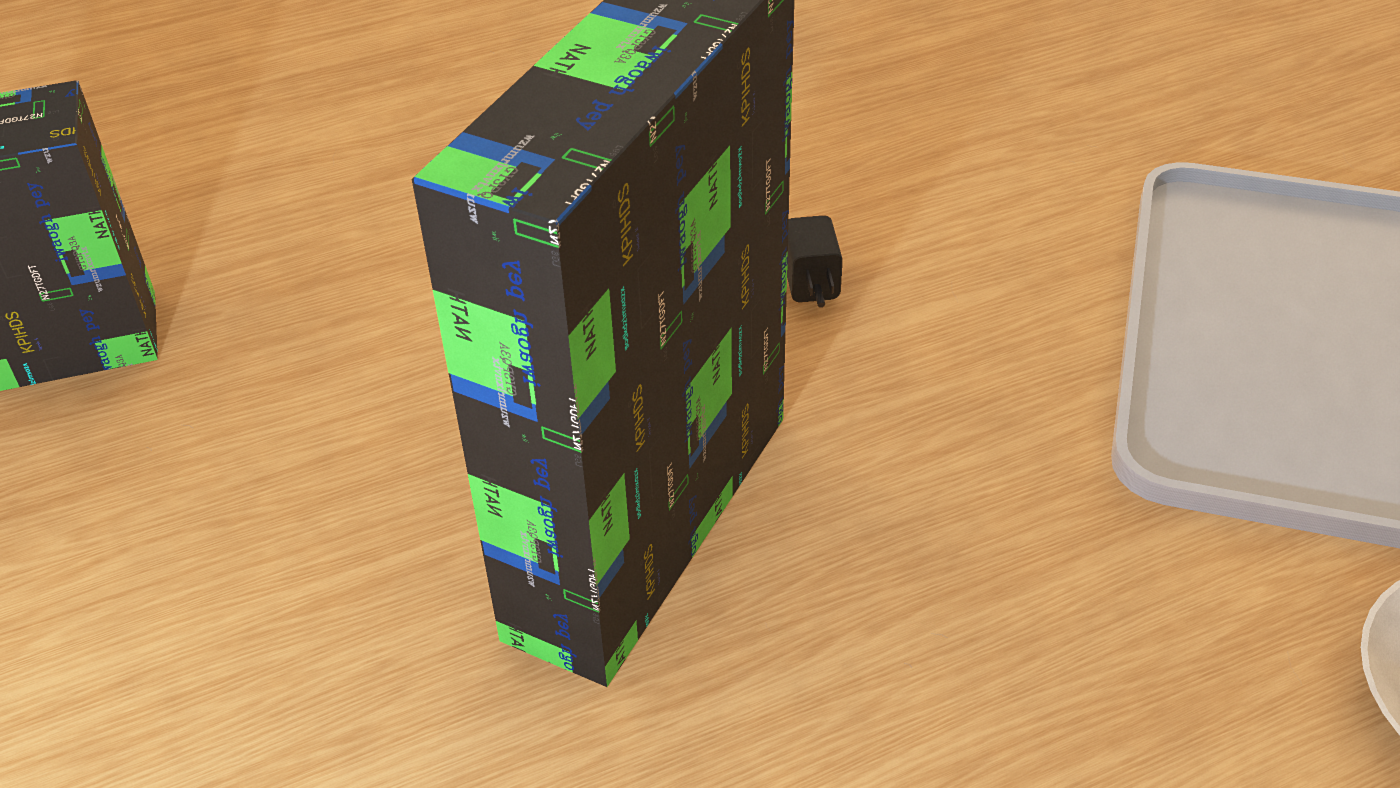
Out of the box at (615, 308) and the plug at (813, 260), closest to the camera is the box.
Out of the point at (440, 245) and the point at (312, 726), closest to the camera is the point at (440, 245).
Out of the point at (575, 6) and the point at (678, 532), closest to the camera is the point at (678, 532).
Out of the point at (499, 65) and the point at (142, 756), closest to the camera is the point at (142, 756).
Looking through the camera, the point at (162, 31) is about 1160 millimeters away.
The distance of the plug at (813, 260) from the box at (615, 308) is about 324 millimeters.
